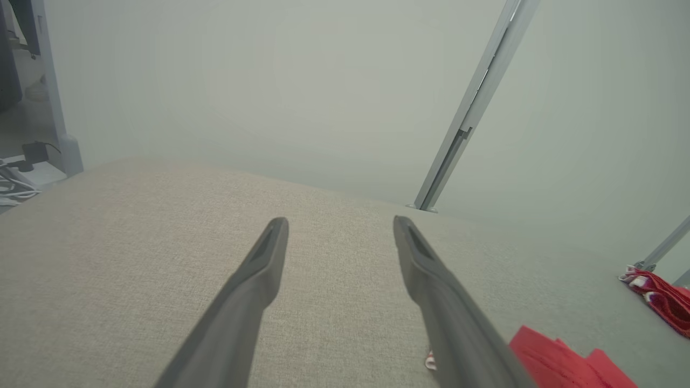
[request] What's the camera's distance to the point at x=353, y=81? A rough figure will do. Spell it out.
[reply] Sixty-one centimetres.
[request] How do the point at x=477, y=281 and the point at x=73, y=124 compare, which is closer to the camera?
[reply] The point at x=477, y=281.
[request] From where this photo was taken, how far away is the point at x=559, y=332? A rough figure will do. Spell it out.
[reply] Twenty-nine centimetres.
[request] distance camera the point at x=398, y=79
A rough figure will do. Spell it out.
[reply] Sixty-two centimetres.
[request] So how far away from us is the point at x=482, y=47 in this picture? A rough figure will do. Spell it out.
[reply] Sixty centimetres.
